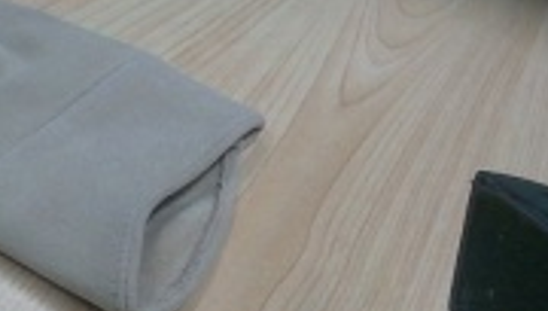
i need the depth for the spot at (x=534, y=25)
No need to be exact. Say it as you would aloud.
Twelve inches.
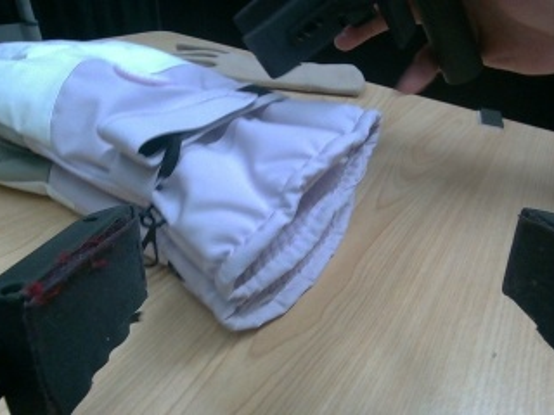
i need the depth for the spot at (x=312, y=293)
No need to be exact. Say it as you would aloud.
Seven inches.
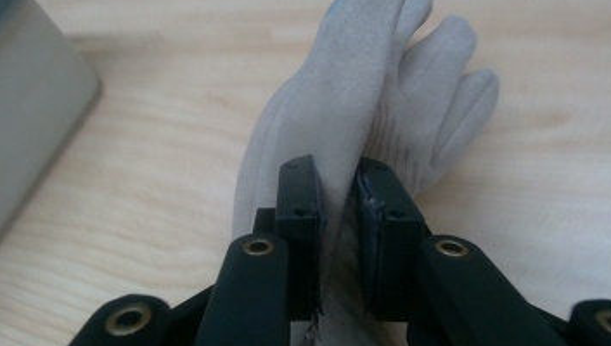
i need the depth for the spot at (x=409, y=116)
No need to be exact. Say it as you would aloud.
Six inches.
